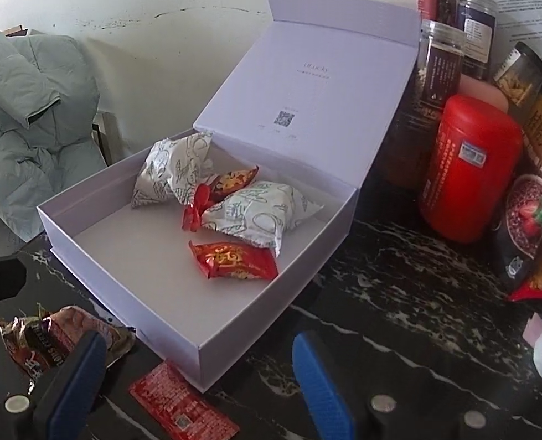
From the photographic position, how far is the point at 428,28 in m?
0.328

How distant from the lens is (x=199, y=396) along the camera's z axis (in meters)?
0.207

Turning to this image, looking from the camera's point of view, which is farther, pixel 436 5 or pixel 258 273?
pixel 436 5

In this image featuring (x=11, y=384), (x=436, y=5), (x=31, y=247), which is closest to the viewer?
(x=11, y=384)

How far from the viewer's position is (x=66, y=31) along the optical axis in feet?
2.468

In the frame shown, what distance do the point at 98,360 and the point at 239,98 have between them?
37.6cm

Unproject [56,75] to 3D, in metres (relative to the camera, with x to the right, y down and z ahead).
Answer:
(-0.523, -0.388, 0.687)

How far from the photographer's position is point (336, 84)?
38.0cm

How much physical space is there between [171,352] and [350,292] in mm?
168

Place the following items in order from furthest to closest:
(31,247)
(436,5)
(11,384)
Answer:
(436,5), (31,247), (11,384)

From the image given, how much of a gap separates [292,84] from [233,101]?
0.253 ft

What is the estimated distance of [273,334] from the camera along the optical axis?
0.852 feet

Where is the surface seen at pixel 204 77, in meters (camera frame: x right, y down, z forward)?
(-0.131, -0.309, 0.681)

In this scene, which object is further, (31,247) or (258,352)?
(31,247)

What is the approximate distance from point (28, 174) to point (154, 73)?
1.257 feet

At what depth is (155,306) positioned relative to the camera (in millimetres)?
265

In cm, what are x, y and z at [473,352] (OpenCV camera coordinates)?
(19.2, 11.2, 25.5)

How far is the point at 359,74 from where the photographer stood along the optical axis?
378 mm

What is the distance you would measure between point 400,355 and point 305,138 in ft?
0.772

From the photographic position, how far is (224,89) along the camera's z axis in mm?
427

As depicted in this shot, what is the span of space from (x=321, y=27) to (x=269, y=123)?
18.7 cm

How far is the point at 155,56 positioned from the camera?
0.697 metres
